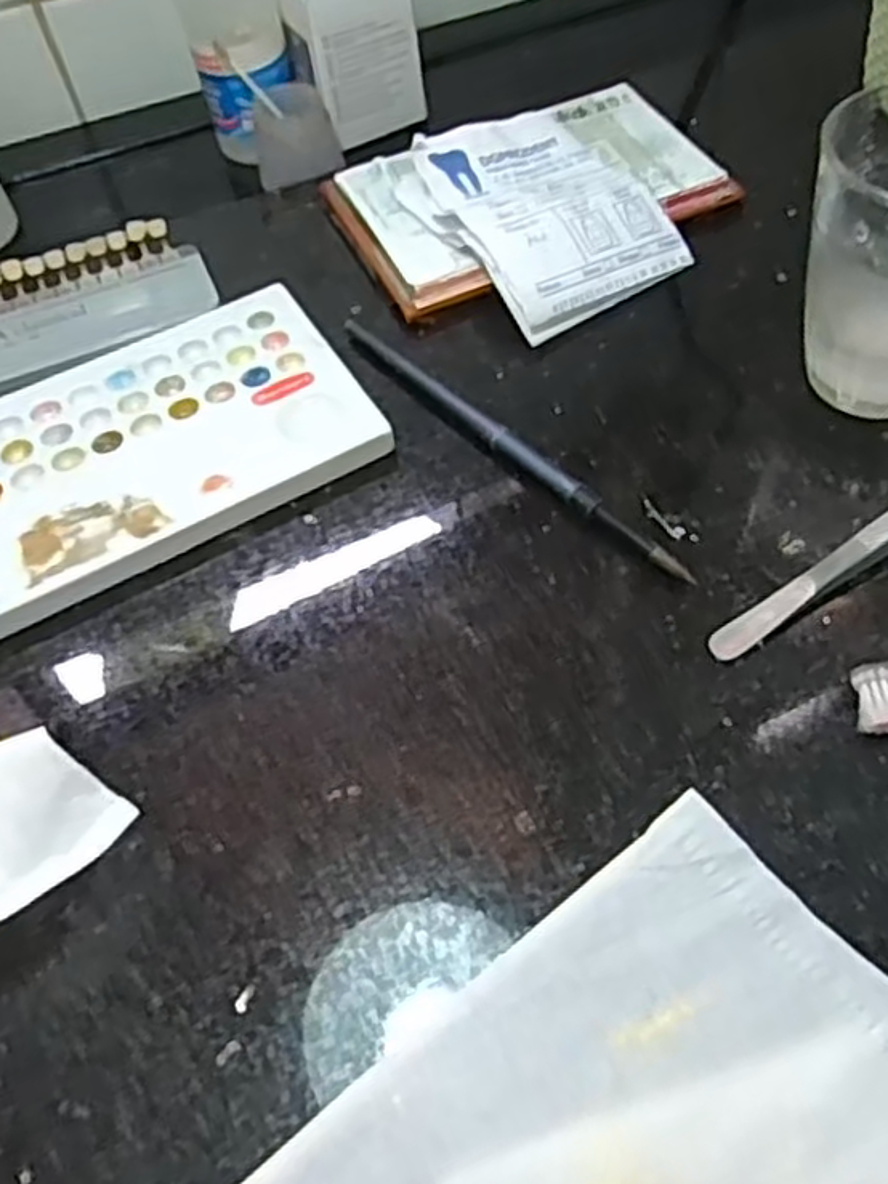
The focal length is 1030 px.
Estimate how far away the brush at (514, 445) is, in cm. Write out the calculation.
Edges: (344, 329), (695, 585)
True span parallel to the image plane: about 15.0 cm
Span in the image = sqrt((695 - 344)^2 + (585 - 329)^2) = 434 px
Distance = focal length * true span / span in the image = 1030 * 15.0 / 434 = 35.6 cm
